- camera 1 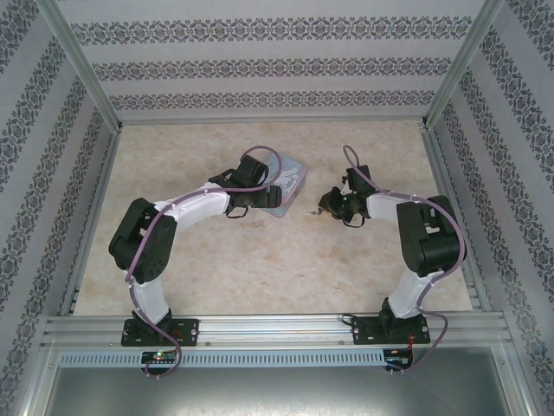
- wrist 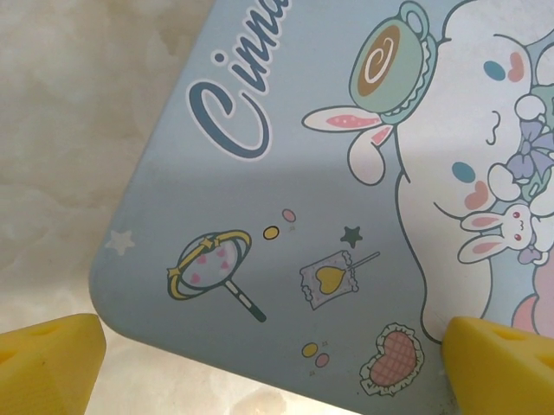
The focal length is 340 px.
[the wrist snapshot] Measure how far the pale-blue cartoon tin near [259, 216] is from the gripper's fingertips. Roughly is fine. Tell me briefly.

Estimated at 33 mm.

